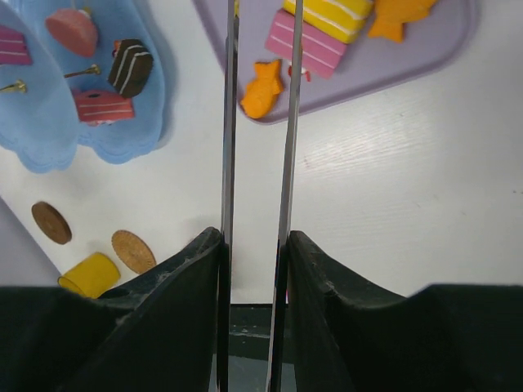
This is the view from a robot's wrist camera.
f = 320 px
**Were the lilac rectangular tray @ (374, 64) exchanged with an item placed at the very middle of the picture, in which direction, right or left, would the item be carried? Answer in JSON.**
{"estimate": "right"}

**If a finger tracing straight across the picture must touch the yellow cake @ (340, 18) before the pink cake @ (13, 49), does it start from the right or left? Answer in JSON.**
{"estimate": "right"}

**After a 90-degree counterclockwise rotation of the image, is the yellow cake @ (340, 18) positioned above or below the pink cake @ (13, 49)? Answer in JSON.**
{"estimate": "above"}

